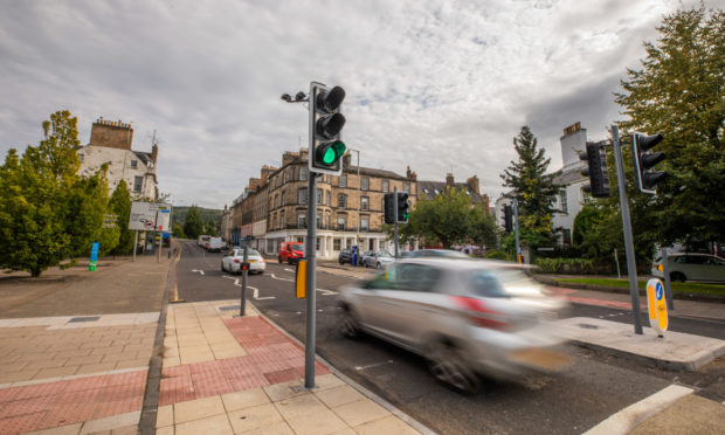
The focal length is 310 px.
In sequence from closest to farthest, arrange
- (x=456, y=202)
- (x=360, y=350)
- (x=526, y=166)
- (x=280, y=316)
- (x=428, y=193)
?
(x=360, y=350) → (x=280, y=316) → (x=526, y=166) → (x=456, y=202) → (x=428, y=193)

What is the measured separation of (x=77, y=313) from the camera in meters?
7.56

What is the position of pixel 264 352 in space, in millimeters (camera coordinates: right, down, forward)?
(-1621, 2242, 5070)

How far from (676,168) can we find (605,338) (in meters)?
9.23

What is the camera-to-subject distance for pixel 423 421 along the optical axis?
3084mm

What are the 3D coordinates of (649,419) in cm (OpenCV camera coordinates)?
(296, 208, 314)

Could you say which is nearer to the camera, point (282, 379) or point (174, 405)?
point (174, 405)

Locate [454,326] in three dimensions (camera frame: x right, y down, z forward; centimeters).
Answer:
(112, 133, 372)

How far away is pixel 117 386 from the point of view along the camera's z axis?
3752 mm

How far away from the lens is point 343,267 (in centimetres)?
2642

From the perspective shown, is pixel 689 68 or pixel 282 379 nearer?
pixel 282 379

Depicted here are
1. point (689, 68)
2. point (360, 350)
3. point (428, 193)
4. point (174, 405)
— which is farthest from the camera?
point (428, 193)

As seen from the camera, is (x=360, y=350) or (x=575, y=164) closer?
(x=360, y=350)

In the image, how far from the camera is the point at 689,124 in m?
12.2

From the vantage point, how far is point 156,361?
4.55 m

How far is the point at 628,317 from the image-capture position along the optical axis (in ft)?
26.5

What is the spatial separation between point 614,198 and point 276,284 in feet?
51.1

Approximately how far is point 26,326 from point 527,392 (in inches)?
365

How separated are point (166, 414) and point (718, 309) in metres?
13.9

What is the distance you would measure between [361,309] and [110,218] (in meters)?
22.8

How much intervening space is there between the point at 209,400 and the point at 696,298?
15.2m

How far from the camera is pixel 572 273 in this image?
68.8 feet

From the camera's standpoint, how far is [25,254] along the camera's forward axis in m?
11.9
